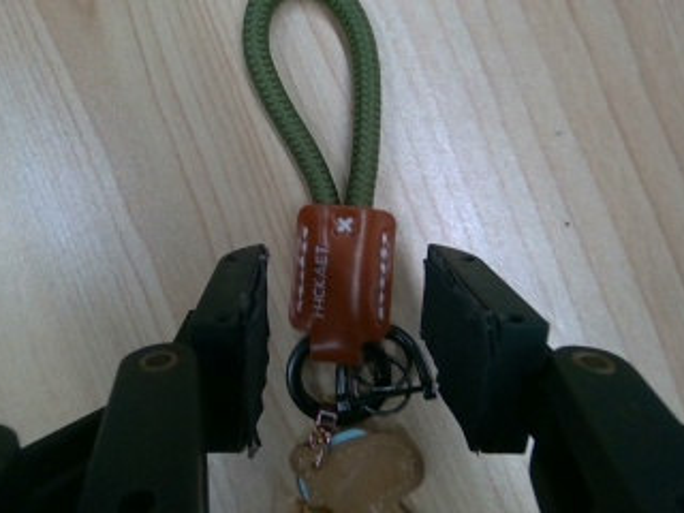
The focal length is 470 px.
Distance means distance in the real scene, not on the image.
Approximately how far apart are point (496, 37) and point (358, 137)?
0.046 metres

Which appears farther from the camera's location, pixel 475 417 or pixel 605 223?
pixel 605 223

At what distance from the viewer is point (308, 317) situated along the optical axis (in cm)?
11.7

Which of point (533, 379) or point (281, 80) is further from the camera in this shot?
point (281, 80)

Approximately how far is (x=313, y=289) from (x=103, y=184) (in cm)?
6.7

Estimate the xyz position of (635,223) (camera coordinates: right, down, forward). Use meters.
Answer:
(0.077, -0.009, 0.128)

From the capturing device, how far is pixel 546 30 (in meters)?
0.126

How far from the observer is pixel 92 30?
12.4 cm

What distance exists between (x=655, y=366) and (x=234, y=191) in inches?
4.83

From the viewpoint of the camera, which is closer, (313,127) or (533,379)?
(533,379)

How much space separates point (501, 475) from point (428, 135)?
95 millimetres

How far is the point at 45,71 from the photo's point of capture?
0.406 ft

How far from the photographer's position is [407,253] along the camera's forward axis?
5.03 inches

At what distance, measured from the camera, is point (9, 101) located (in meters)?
0.124

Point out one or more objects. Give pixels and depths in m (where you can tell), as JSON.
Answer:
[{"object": "keychain", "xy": [340, 289], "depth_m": 0.115}, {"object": "pale charm", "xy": [358, 464], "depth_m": 0.124}, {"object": "black ring", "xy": [358, 375]}]

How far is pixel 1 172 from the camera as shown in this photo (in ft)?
0.409

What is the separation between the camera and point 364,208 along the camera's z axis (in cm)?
11.5

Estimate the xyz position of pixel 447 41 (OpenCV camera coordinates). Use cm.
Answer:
(2.8, -5.7, 12.6)
